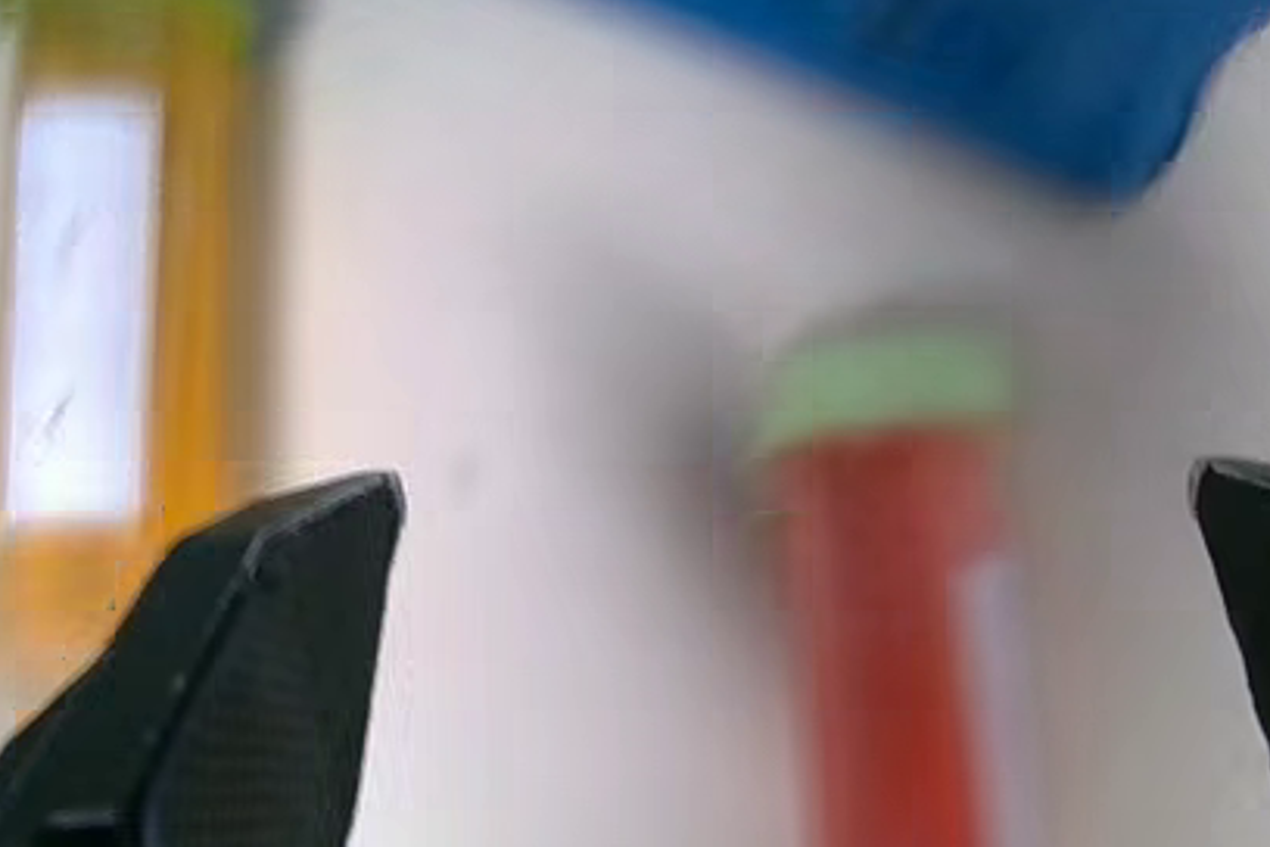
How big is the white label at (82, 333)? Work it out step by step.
True size ≈ 5.3 cm
Opposite edges: (76, 520), (90, 94)
Apparent size = sqrt((90 - 76)^2 + (520 - 94)^2) = 426 px
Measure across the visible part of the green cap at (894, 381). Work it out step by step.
True size ≈ 3.7 cm
Opposite edges: (766, 399), (1013, 366)
Apparent size = sqrt((1013 - 766)^2 + (399 - 366)^2) = 249 px
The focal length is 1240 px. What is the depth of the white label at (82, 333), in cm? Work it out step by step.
Depth = focal length * true size / apparent size = 1240 * 5.3 / 426 = 15.4 cm
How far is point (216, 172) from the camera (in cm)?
16.8
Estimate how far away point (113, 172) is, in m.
0.152
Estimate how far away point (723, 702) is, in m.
0.171
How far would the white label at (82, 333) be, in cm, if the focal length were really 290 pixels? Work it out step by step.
Depth = focal length * true size / apparent size = 290 * 5.3 / 426 = 3.6 cm
